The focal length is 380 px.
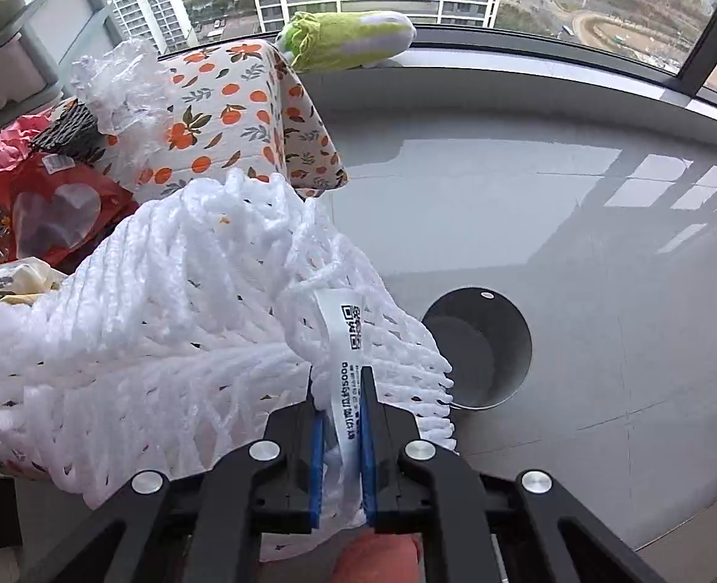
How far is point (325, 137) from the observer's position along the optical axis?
635 mm

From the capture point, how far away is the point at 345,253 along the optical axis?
14.1cm

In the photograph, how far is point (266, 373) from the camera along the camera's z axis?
0.388ft

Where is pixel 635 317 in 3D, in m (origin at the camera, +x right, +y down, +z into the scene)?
(0.852, 0.085, 0.930)

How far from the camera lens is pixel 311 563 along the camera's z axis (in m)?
0.720

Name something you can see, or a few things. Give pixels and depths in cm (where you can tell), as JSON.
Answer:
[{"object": "bin", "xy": [480, 349], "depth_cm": 83.0}, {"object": "white foam net sleeve", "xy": [193, 319]}, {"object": "printed label", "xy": [348, 344], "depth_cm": 11.0}]

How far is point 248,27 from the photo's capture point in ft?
3.448

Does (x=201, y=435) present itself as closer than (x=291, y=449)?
No

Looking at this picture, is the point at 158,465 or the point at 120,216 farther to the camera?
the point at 120,216

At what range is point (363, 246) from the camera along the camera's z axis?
1.007 meters

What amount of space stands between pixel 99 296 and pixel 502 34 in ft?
4.796

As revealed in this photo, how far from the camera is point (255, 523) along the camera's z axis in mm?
61

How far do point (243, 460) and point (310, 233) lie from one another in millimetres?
85

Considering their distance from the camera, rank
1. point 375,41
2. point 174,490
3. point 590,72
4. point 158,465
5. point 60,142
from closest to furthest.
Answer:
point 174,490 < point 158,465 < point 60,142 < point 375,41 < point 590,72

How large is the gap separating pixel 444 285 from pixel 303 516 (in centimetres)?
93.4

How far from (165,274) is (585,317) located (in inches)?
42.75

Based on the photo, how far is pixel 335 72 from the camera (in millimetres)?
1012

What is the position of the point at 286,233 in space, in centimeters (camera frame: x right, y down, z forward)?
(-2.5, -2.1, 13.1)
